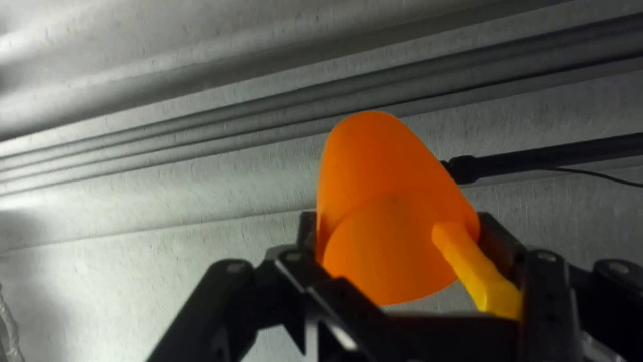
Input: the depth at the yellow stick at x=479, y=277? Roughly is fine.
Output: About 12 cm
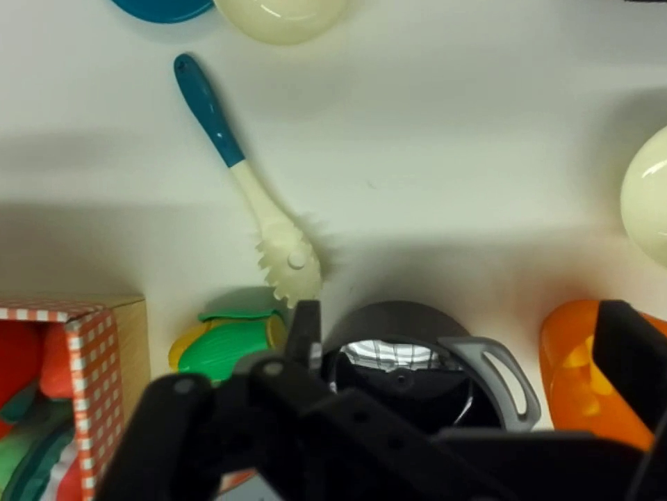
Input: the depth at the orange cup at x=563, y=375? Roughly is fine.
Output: About 26 cm
